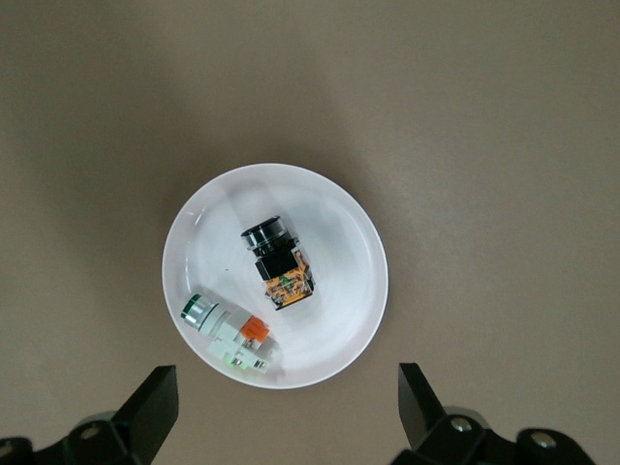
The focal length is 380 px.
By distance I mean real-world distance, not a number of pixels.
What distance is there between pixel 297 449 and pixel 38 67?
405 mm

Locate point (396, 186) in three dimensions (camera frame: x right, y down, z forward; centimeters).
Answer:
(6.7, -3.8, 29.8)

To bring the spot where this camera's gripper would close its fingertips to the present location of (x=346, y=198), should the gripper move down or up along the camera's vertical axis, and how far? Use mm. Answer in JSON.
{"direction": "up", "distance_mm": 87}

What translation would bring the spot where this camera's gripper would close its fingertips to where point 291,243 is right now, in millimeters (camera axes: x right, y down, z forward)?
(-6, -52, 125)

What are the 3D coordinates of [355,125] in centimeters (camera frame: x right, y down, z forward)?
(3.4, -8.6, 29.5)

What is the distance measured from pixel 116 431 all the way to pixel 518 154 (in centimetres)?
30.1

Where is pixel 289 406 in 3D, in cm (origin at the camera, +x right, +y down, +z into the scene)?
(-2.1, 15.3, 33.1)

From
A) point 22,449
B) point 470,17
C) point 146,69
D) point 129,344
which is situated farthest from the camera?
point 129,344

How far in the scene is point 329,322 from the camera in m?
0.312

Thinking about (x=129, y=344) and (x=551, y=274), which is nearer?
(x=551, y=274)

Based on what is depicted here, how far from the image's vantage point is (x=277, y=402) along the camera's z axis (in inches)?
13.08

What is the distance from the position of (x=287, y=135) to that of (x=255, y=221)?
0.075m

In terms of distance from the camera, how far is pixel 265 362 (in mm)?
298

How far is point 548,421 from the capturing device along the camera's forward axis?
1.004 feet

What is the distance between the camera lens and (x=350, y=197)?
0.940 feet

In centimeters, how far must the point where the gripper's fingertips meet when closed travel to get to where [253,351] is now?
14.1

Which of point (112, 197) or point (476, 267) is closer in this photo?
point (476, 267)

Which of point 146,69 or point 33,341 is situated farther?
point 33,341

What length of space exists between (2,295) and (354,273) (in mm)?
332

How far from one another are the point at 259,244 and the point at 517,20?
25.2 cm

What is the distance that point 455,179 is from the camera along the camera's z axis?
291mm

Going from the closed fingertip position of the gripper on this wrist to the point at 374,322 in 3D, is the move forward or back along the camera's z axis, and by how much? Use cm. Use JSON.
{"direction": "forward", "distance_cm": 14.0}

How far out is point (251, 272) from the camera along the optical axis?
31.5 cm

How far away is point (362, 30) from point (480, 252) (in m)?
0.195

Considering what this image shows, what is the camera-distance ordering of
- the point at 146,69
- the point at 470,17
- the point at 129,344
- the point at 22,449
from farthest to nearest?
the point at 129,344, the point at 146,69, the point at 470,17, the point at 22,449

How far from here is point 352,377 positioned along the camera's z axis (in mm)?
321

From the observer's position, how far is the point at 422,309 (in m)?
0.307
